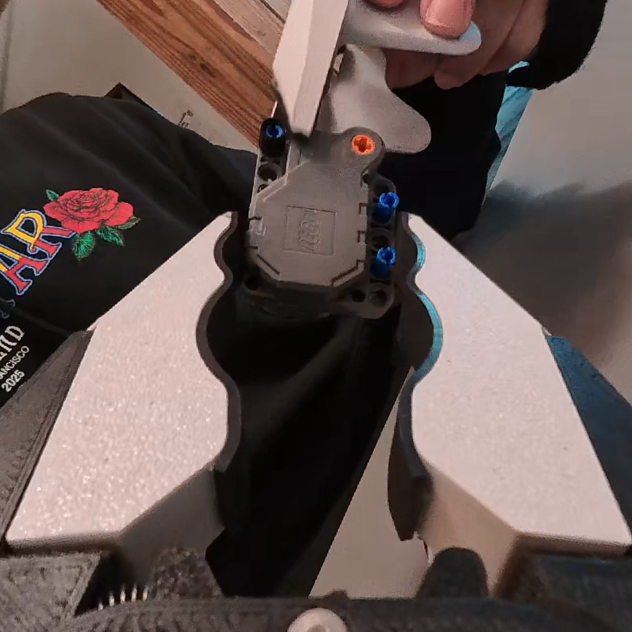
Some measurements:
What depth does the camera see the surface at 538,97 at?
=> 51.0 centimetres
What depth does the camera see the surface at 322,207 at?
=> 13.4 centimetres
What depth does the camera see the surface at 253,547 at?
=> 28.8 centimetres
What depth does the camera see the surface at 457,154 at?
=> 33.9 centimetres
